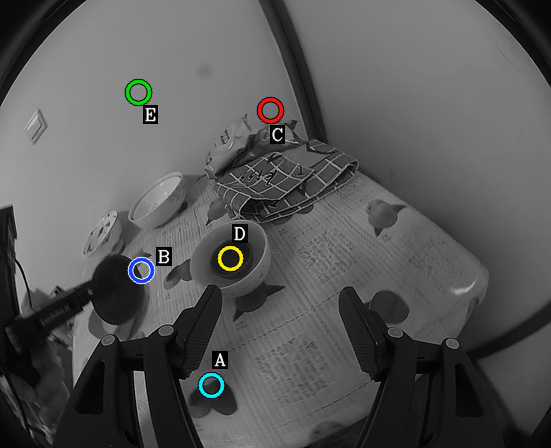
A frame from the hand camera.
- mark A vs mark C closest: mark A
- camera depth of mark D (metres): 0.318
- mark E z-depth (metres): 0.397
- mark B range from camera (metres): 0.419
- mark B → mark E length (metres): 0.491
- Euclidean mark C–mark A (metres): 0.722
